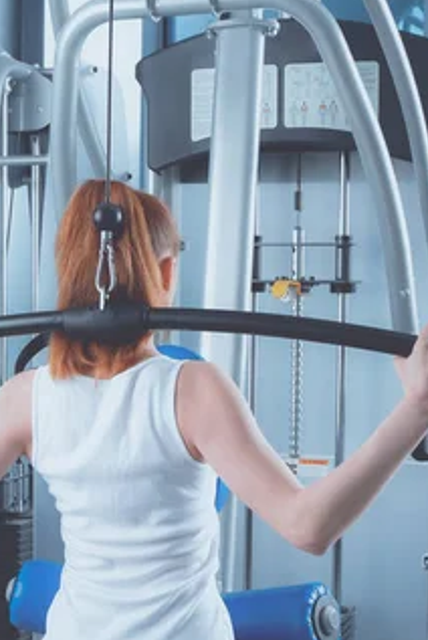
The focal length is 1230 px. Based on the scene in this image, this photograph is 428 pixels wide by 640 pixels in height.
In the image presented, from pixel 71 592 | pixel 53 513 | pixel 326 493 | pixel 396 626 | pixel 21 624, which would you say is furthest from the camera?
pixel 53 513

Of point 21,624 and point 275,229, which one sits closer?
point 21,624

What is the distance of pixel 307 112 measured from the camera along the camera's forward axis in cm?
291

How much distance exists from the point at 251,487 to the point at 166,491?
148mm

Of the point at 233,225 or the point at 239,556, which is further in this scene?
the point at 239,556

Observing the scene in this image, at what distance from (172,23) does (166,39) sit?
0.13 meters

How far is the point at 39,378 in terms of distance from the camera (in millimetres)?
1651

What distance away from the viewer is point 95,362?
5.27 feet

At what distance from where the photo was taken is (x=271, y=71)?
295 cm

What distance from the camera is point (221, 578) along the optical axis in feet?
7.38

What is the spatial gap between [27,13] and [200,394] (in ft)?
18.8

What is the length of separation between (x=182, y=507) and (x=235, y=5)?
0.86m

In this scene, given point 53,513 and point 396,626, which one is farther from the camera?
point 53,513

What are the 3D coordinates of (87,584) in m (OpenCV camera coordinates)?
(-0.17, 0.36, 1.65)

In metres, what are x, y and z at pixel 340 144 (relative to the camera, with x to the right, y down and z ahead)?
(0.30, -0.41, 2.92)

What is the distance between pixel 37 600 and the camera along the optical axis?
2.05 metres

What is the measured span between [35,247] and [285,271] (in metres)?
1.17

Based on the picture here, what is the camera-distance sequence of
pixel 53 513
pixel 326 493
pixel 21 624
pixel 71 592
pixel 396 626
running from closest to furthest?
pixel 326 493, pixel 71 592, pixel 21 624, pixel 396 626, pixel 53 513

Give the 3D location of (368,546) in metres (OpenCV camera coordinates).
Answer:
(0.38, 0.55, 3.00)

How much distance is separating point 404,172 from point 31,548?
5.50ft

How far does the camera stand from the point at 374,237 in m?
3.02

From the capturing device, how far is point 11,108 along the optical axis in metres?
3.74

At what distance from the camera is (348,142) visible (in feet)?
9.55
